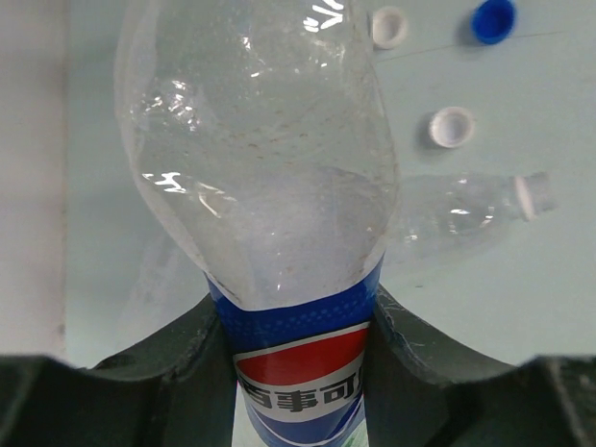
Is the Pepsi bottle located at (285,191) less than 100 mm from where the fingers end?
Yes
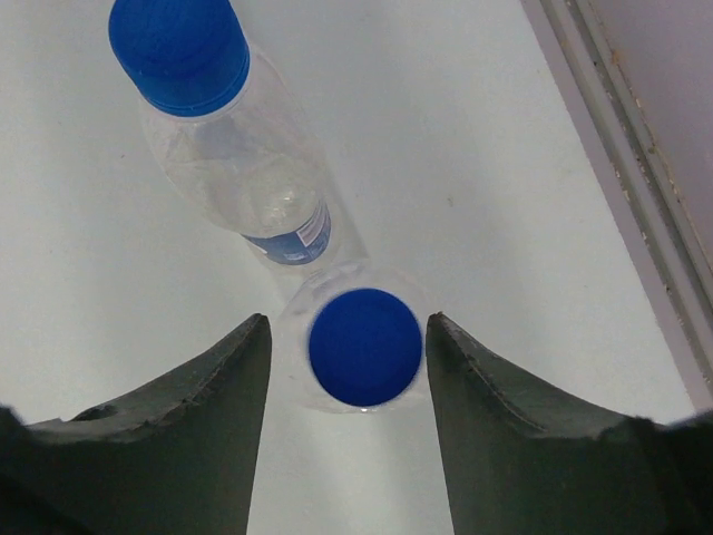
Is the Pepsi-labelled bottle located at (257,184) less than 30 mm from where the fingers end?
No
